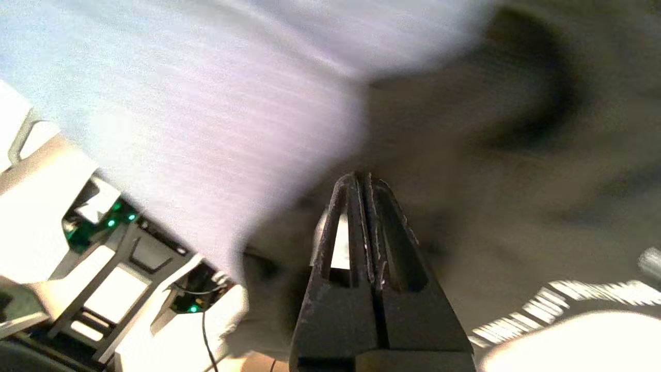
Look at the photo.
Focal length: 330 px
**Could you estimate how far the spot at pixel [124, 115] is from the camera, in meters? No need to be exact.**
0.16

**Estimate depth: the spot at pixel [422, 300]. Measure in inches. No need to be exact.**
3

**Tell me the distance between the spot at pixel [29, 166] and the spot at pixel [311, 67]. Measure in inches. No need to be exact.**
27

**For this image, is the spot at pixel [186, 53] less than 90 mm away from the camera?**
No.

